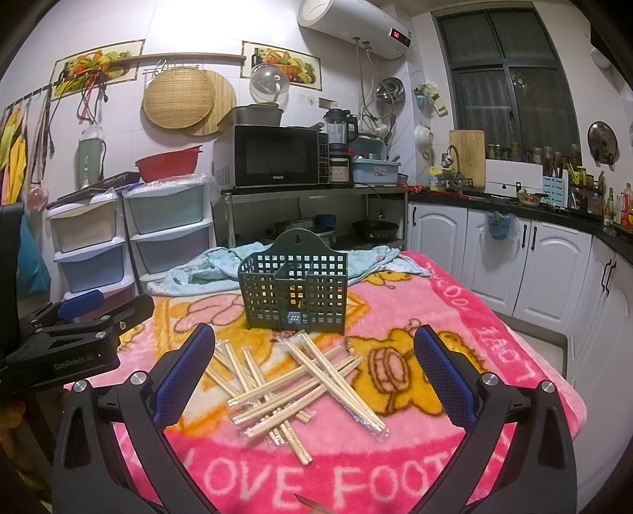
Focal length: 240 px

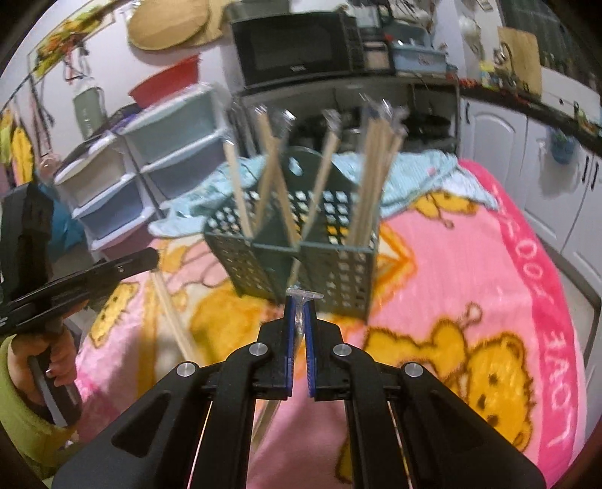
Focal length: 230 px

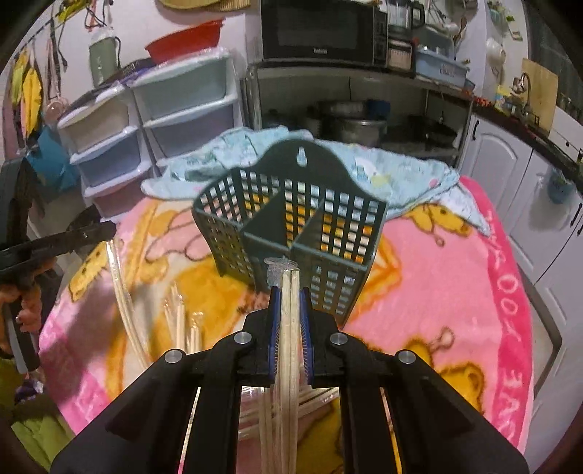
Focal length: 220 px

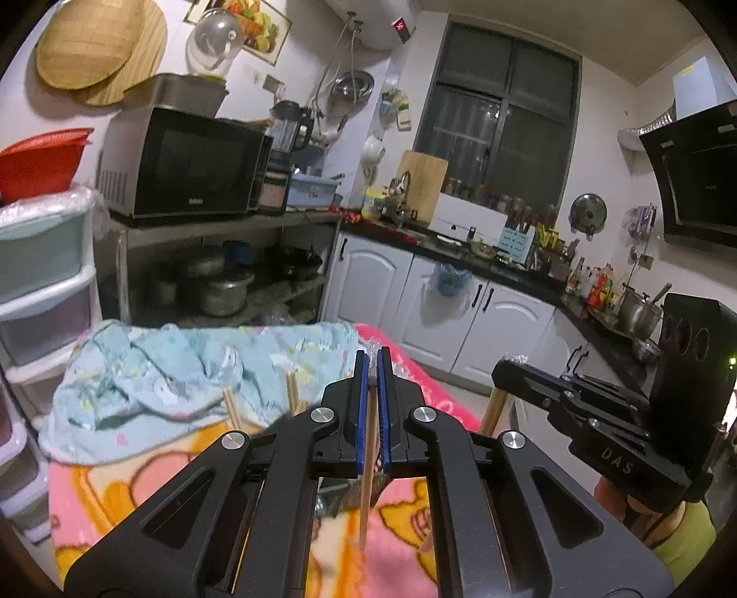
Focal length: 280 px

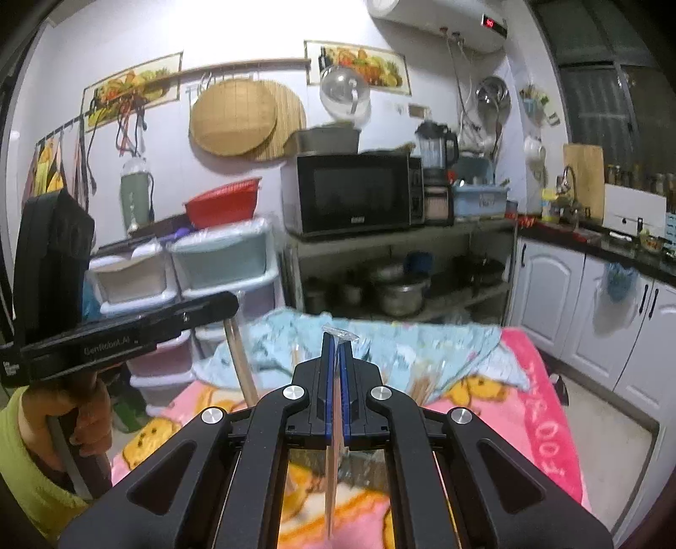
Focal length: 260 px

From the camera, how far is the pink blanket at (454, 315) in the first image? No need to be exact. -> Looking through the camera, the pink blanket at (454, 315) in the first image is about 40 cm away.
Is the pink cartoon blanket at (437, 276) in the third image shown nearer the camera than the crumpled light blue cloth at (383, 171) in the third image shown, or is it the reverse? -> The nearer to the camera, of the pink cartoon blanket at (437, 276) in the third image shown and the crumpled light blue cloth at (383, 171) in the third image shown, is the pink cartoon blanket.
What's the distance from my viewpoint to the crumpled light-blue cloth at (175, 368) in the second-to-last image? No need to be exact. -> From the look of it, the crumpled light-blue cloth at (175, 368) in the second-to-last image is 40 cm from the camera.
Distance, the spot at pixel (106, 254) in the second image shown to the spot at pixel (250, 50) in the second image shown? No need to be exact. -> Going straight from the spot at pixel (106, 254) in the second image shown to the spot at pixel (250, 50) in the second image shown covers 93 cm.
